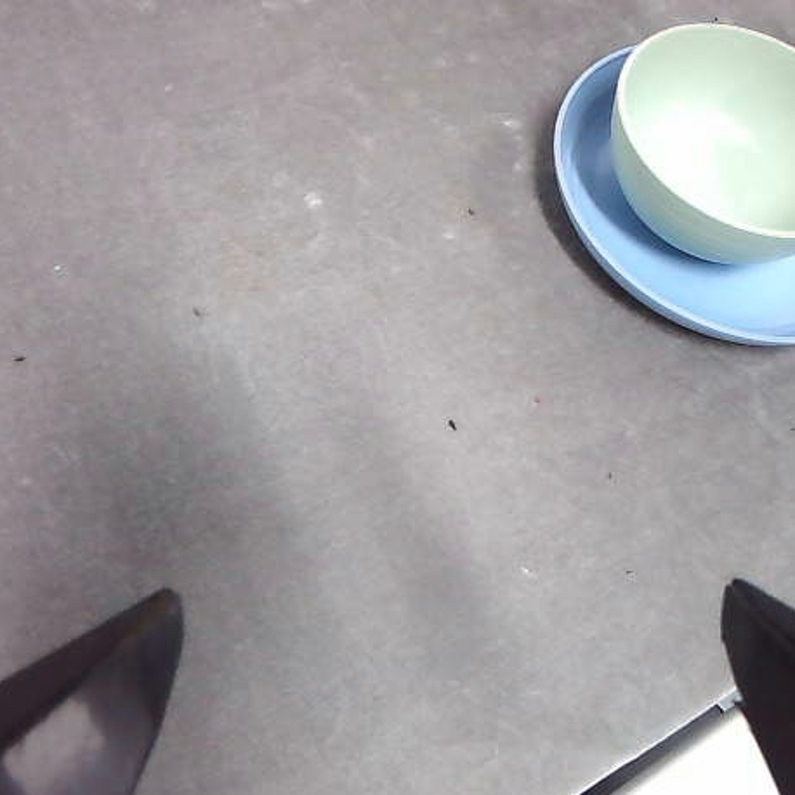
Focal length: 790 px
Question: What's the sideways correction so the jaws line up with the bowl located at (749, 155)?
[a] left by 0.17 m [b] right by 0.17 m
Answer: b

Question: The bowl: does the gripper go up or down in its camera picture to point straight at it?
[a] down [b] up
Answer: b

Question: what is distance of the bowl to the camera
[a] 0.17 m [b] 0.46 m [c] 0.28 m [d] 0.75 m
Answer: b

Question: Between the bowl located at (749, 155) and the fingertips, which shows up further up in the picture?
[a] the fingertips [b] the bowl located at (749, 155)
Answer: b

